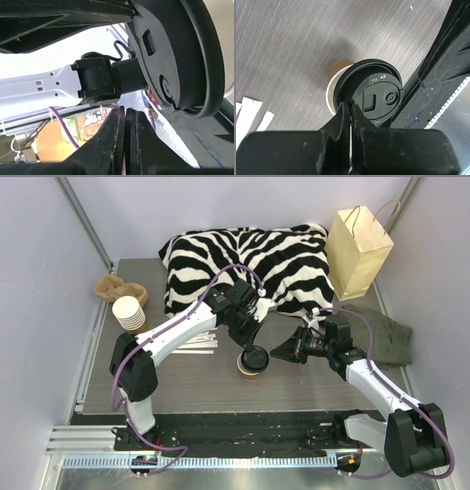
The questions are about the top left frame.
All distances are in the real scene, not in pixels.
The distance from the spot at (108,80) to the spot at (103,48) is thirty-seven centimetres.
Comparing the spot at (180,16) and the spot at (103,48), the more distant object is the spot at (103,48).
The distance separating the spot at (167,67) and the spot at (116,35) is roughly sixty-four centimetres.
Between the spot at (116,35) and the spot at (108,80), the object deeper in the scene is the spot at (116,35).
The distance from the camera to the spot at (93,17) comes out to eighteen centimetres.
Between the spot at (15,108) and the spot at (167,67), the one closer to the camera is the spot at (167,67).
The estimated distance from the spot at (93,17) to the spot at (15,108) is thirty-six centimetres.
